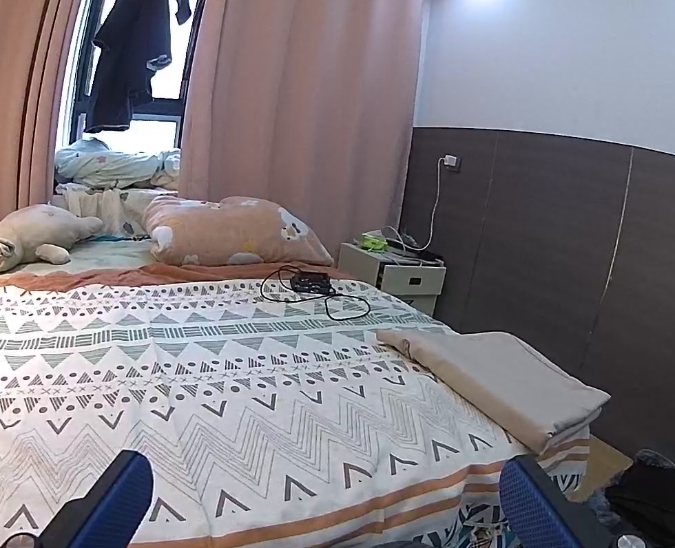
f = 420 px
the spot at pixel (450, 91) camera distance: 2.11 m
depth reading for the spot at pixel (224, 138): 1.79 m
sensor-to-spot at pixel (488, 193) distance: 1.91 m
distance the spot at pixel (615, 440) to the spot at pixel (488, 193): 1.23 m
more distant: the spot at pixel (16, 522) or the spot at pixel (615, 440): the spot at pixel (615, 440)
